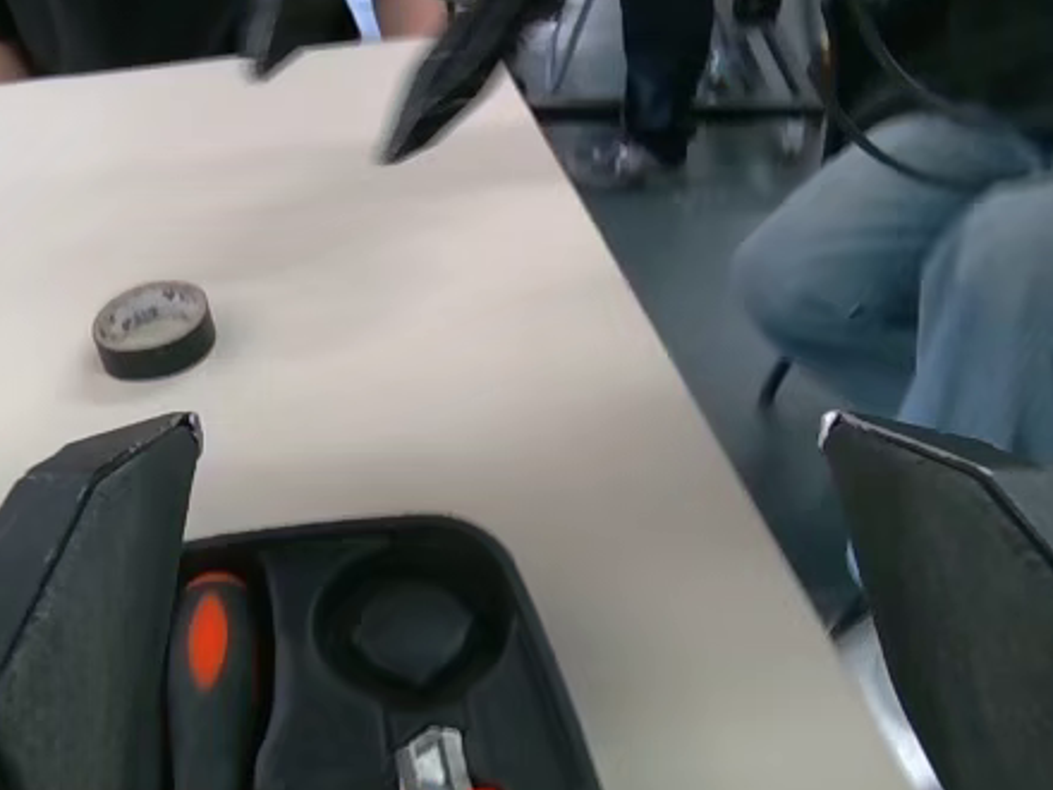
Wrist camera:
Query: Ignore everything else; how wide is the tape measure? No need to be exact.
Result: roughly 5 cm
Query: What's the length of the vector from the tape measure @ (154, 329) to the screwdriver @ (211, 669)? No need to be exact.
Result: The distance is about 19 cm.
